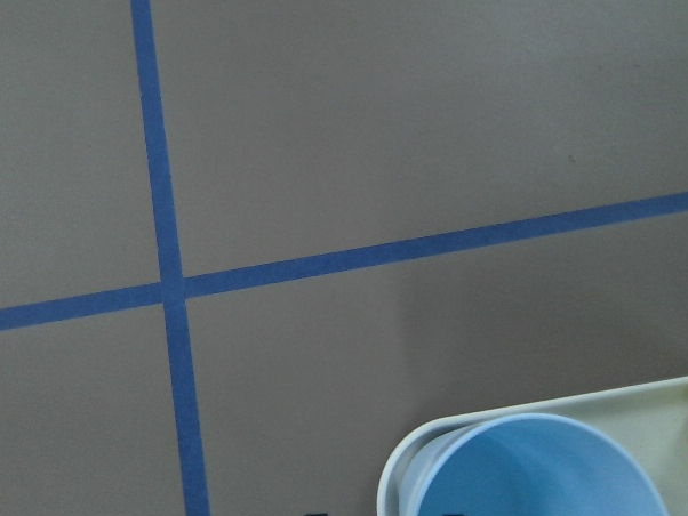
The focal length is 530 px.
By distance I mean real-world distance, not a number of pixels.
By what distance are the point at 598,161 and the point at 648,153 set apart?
0.028 m

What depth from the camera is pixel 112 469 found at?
0.225 metres

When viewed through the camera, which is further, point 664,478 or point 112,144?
point 112,144

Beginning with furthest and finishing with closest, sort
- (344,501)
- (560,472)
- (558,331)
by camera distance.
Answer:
(558,331), (344,501), (560,472)

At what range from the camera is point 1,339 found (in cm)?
23.6

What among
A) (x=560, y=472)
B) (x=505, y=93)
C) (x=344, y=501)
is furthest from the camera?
(x=505, y=93)

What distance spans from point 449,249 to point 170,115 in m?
0.154

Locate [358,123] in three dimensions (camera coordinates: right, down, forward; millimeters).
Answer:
(7, -68, 271)

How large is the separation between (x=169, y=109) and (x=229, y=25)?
57 millimetres

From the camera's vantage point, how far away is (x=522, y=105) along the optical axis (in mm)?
278

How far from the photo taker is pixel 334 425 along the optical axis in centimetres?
23.3

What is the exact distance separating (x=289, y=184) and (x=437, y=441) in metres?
0.137

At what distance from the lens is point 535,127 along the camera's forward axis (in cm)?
27.5

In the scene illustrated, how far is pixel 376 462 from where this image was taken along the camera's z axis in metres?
0.230

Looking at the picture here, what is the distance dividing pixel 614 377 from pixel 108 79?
0.939 feet

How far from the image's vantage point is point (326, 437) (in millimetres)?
232

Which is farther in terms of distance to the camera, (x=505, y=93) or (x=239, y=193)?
(x=505, y=93)

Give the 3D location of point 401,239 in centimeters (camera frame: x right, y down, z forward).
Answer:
(2.8, -0.9, 25.6)

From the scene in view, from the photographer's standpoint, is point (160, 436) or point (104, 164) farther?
point (104, 164)

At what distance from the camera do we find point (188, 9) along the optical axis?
284mm

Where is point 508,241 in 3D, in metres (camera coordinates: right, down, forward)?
(0.080, -0.008, 0.258)

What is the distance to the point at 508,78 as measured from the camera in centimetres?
28.2

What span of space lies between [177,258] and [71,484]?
0.105 meters
